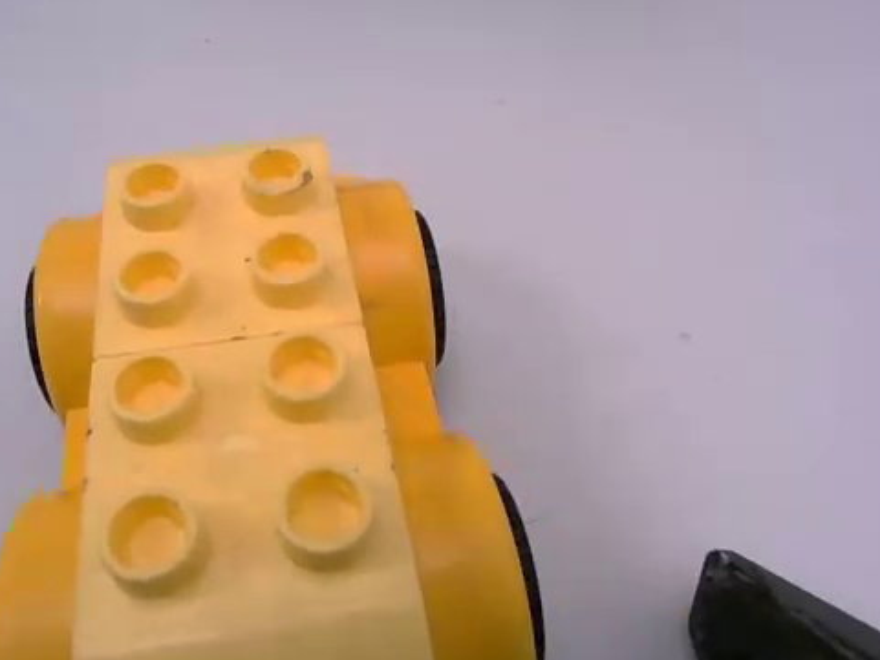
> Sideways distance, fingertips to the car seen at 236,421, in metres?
Maybe 0.011 metres left.
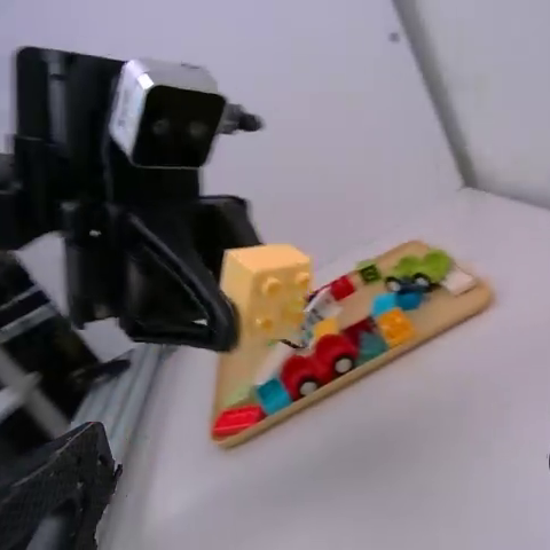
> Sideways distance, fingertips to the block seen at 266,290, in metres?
Maybe 0.026 metres left.
